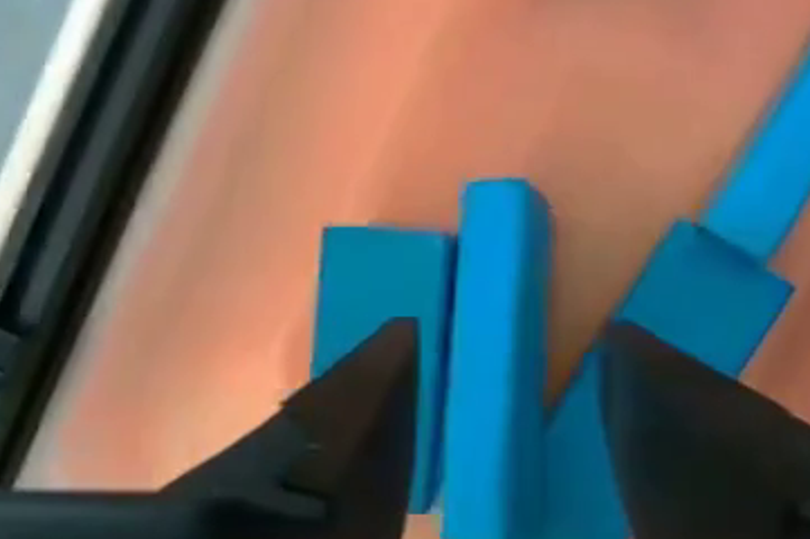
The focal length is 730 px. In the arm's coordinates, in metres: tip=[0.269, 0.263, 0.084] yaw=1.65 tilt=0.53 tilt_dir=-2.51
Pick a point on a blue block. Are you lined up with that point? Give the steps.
Blue block: pixel (501, 270)
Going straight down, the gripper lands at: (576, 331)
Error right in the image ≈ -0.011 m
Error up in the image ≈ 0.014 m
Image right, in the arm's axes = (cos(yaw), sin(yaw)) = (cos(1.65), sin(1.65)) = (-0.079, 0.997)
Image up, in the arm's axes = (-sin(yaw), cos(yaw)) = (-0.997, -0.079)
Move = error right * image right + error up * image up = -0.011 * (-0.079, 0.997) + 0.014 * (-0.997, -0.079) = (-0.013, -0.012) m
Target = tip + move = (0.269, 0.263) + (-0.013, -0.012) = (0.256, 0.251) m
Length of the move = sqrt((-0.013)^2 + (-0.012)^2) = 0.018 m
Lined up (within 0.02 m)? 0.018 < 0.02, so yes
